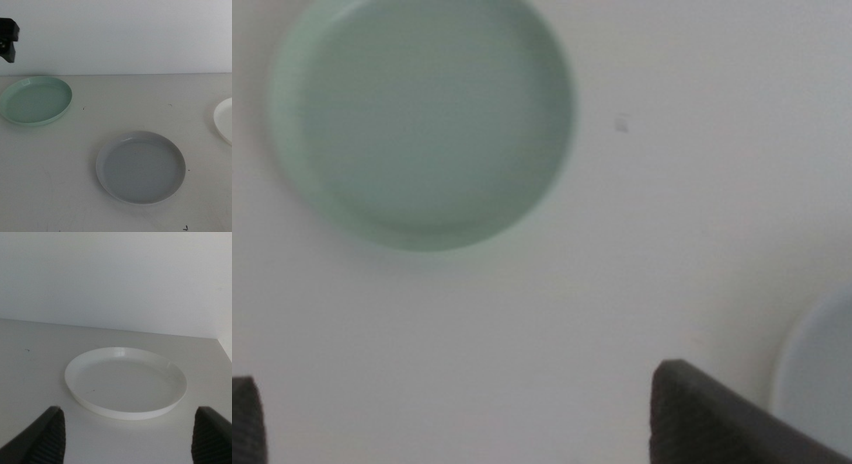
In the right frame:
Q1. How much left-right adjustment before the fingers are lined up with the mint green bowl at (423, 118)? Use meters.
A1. About 0.016 m to the left, I think.

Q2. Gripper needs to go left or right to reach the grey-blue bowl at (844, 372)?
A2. I'm going with right.

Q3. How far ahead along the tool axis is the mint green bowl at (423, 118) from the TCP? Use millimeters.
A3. It's 309 mm.

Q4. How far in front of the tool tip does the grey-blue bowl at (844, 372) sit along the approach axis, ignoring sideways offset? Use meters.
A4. 0.203 m forward.

